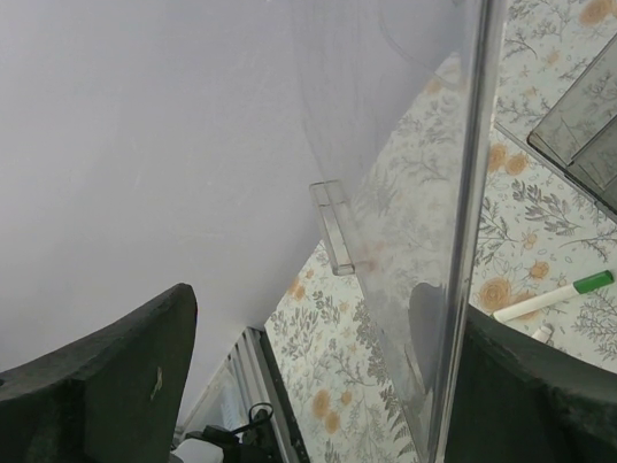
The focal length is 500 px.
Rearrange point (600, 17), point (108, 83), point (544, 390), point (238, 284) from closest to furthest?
point (544, 390) < point (600, 17) < point (108, 83) < point (238, 284)

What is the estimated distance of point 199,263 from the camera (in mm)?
900

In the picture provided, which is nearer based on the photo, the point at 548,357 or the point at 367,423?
the point at 548,357

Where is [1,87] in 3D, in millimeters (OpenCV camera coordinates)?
(-428, -200, 686)

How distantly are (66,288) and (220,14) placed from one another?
518 mm

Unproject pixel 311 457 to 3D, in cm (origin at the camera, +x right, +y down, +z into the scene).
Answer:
(0.5, 31.3, 68.5)

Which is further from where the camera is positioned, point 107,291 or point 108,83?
point 107,291

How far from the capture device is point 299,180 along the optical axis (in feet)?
2.908

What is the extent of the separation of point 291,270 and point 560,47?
58.2 centimetres

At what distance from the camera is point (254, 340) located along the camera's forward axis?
3.107 feet

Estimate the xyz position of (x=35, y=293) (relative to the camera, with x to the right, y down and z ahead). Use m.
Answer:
(-0.461, 0.105, 0.833)

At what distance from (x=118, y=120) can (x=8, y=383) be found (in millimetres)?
743

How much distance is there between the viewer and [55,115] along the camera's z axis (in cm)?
72.2

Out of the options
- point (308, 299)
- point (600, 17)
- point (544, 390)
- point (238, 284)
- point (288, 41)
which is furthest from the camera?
point (238, 284)

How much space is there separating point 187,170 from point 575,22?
58.7cm

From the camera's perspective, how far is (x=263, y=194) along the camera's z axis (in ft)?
2.881

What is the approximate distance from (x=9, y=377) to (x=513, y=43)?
0.734 m

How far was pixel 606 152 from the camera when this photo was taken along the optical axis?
49.2 cm

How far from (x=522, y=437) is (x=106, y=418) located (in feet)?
0.218

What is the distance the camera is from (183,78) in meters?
0.752

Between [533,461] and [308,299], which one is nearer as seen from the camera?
[533,461]

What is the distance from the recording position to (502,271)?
0.538 metres

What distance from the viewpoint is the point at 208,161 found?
821mm
